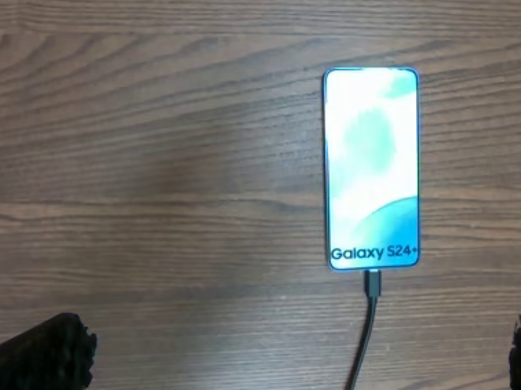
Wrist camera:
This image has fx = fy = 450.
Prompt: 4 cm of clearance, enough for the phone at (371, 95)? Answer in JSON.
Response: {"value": false}

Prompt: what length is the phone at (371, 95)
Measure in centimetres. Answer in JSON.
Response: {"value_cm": 15.6}

